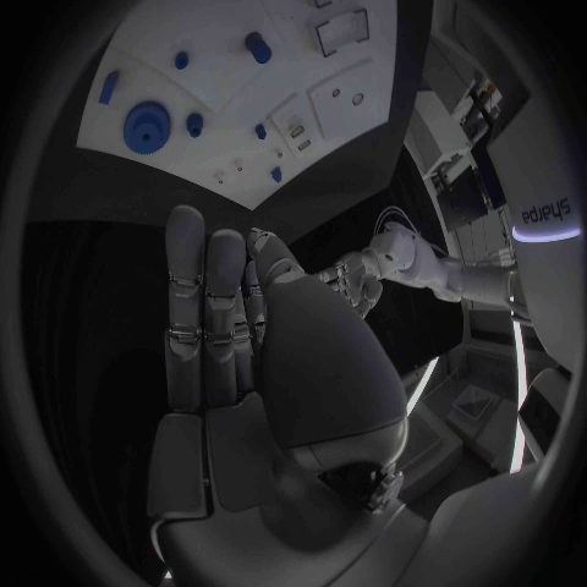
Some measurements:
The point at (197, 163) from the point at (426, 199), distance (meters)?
1.611 meters.
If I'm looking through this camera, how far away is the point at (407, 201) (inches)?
43.2 inches.
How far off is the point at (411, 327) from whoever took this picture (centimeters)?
103.8 centimeters.
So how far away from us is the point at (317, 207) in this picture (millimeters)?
557 millimeters.
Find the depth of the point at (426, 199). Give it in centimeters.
102.6 centimeters.
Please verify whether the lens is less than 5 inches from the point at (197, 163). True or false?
False.
